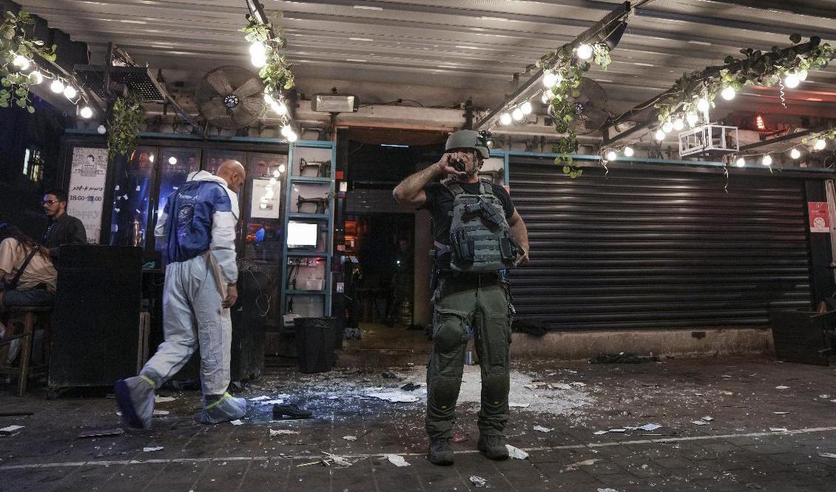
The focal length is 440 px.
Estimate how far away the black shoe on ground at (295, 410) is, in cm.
425.4
